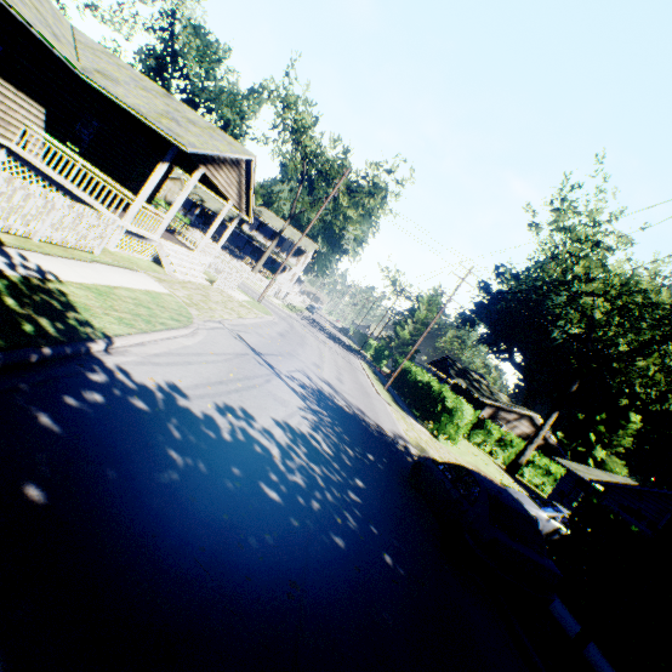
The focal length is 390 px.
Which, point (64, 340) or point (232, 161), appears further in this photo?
point (232, 161)

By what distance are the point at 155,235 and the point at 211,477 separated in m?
13.5

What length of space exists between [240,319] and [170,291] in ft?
15.2

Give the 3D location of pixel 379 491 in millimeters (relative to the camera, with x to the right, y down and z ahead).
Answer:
(985, 3628, 9182)

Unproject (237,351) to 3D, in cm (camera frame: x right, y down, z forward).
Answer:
(-317, 47, 1224)

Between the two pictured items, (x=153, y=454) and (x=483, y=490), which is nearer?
(x=153, y=454)

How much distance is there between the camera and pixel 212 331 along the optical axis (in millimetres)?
12454

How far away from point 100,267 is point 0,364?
6.92 meters

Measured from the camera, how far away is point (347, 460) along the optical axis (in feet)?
31.9

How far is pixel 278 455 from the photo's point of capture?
7.33 meters

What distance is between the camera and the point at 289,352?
18.5 m

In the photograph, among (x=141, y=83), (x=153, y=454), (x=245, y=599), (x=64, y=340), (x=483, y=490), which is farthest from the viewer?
(x=141, y=83)

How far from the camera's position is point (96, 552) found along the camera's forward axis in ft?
10.6

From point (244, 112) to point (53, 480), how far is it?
3507 inches

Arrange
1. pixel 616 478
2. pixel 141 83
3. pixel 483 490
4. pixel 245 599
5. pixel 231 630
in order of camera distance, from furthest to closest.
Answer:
pixel 616 478, pixel 141 83, pixel 483 490, pixel 245 599, pixel 231 630

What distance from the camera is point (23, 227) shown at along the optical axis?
8.59 m

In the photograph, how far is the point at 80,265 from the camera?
949cm

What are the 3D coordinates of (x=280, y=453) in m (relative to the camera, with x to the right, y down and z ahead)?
(-1.08, 2.25, 7.50)

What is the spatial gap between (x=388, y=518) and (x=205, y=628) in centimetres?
545

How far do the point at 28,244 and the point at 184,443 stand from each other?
22.7 ft

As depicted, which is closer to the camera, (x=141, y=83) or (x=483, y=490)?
(x=483, y=490)

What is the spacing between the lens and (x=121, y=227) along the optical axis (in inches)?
529

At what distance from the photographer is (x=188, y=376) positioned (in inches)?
312
